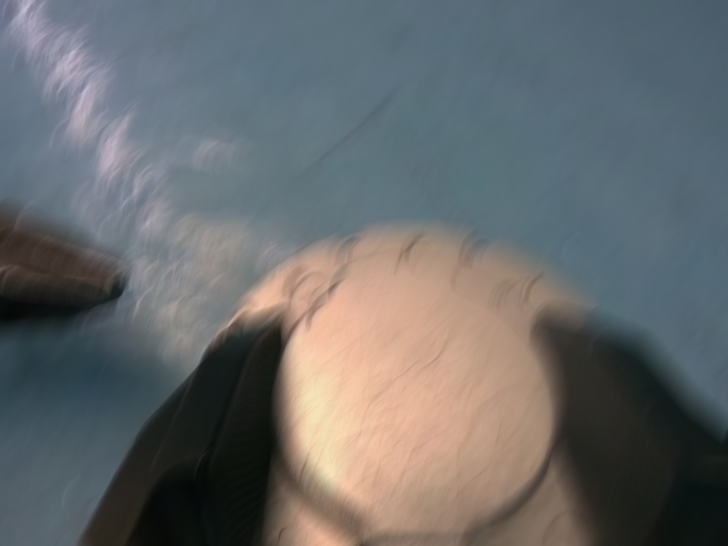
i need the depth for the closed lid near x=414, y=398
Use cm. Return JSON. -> {"result_cm": 8.8}
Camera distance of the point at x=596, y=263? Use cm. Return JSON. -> {"result_cm": 16.5}
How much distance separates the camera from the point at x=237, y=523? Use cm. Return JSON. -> {"result_cm": 6.9}
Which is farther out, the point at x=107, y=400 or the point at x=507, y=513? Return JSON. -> {"result": "point at x=107, y=400"}
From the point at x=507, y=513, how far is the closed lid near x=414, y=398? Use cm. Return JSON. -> {"result_cm": 2.4}
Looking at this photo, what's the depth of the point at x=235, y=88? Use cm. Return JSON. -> {"result_cm": 21.8}
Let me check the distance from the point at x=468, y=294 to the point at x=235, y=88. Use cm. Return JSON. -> {"result_cm": 16.9}
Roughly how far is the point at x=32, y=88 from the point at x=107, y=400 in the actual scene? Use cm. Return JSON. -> {"result_cm": 16.7}
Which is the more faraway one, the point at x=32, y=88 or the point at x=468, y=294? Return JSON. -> {"result": "point at x=32, y=88"}
